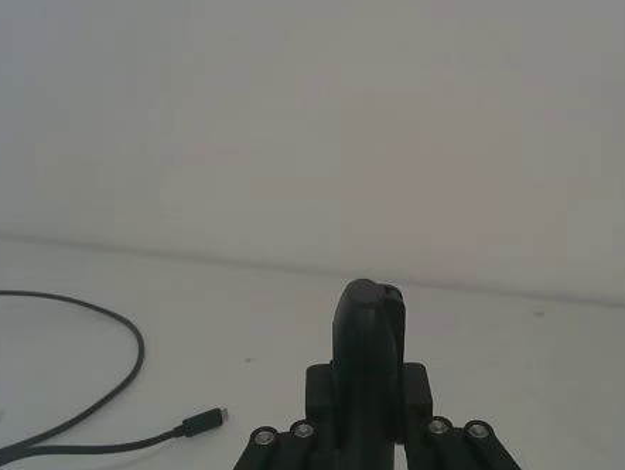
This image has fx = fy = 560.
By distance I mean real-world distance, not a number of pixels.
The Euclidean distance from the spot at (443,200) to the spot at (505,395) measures 228 millimeters.
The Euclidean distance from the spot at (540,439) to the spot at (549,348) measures 119 millimeters.
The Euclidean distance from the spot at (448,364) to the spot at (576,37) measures 304 millimeters.
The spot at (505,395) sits 409 millimeters from the camera.
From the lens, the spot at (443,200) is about 573 millimeters away.
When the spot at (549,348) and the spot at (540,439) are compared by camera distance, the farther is the spot at (549,348).
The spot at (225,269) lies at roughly 613 millimeters from the camera.
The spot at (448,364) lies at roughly 447 millimeters from the camera.
